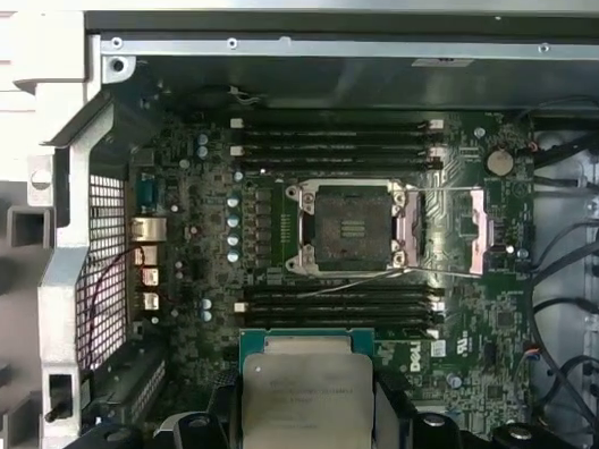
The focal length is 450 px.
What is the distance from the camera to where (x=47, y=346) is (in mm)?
191

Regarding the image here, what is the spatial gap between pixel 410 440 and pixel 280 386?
52mm

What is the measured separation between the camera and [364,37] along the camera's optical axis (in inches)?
7.76

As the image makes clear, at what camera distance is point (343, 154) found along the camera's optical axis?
13.65 inches

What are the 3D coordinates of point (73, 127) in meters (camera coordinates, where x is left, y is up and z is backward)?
(0.102, 0.044, -0.197)

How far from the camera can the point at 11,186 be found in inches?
13.59

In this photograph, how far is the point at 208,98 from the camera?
0.309m

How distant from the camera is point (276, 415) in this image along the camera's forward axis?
148 millimetres

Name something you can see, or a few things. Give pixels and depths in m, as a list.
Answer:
- cpu [306, 407]: 0.148 m

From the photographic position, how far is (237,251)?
0.342m

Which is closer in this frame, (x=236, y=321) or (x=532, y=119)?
(x=236, y=321)

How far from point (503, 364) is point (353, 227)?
6.43 inches

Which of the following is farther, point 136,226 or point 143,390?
point 136,226

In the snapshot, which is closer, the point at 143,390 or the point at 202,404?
the point at 143,390

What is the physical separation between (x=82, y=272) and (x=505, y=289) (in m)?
0.309

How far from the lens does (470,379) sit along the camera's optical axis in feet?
1.191

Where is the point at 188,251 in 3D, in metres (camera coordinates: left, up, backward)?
(0.085, -0.020, -0.343)

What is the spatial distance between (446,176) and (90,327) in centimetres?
27.2
